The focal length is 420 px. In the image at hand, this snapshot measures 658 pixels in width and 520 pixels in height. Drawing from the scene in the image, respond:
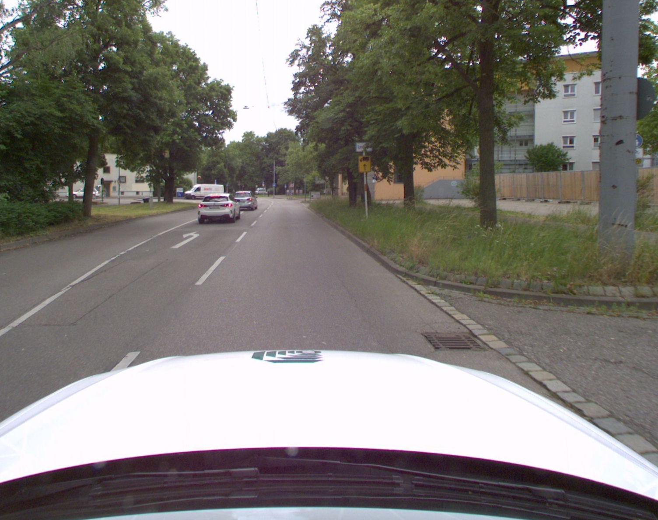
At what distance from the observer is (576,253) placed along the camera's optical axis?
254 inches

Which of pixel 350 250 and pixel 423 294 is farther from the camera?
pixel 350 250

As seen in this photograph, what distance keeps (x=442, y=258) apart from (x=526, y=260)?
1.29 m

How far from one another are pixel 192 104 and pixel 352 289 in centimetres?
3218

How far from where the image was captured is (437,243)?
8180 mm

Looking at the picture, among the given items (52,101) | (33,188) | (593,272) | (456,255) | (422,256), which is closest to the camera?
(593,272)

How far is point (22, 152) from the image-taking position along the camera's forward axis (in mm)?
13075

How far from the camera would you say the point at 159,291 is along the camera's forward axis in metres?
6.60

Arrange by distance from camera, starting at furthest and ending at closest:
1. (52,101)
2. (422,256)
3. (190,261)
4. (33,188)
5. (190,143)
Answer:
(190,143)
(33,188)
(52,101)
(190,261)
(422,256)

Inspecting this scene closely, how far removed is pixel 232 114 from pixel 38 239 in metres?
29.7

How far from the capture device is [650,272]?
6.23 m

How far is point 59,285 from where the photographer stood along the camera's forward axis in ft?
22.7

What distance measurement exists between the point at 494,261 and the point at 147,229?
14.6 meters

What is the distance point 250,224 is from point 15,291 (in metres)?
13.0

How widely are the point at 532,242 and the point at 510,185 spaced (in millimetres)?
32581

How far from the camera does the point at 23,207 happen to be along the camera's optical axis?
1242cm

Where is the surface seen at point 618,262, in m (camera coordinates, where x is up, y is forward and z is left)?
(0.02, 6.22, -3.78)

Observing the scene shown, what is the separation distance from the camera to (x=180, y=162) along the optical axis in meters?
39.9

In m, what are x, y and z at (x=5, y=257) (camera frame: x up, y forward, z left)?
(0.02, 9.71, 8.01)

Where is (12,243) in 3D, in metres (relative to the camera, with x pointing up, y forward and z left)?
(0.42, 11.49, 9.28)

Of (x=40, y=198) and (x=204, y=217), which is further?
(x=204, y=217)

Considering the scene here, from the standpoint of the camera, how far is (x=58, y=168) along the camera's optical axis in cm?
1570

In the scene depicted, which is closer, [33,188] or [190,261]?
[190,261]
